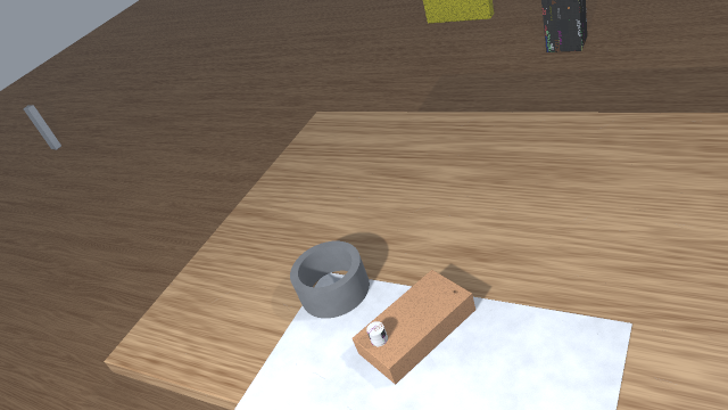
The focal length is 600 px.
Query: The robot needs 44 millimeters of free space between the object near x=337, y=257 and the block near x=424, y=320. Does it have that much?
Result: Yep.
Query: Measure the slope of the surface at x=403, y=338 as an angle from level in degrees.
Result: 0
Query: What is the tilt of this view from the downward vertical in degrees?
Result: 54
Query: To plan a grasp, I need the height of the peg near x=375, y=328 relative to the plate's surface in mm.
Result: 20
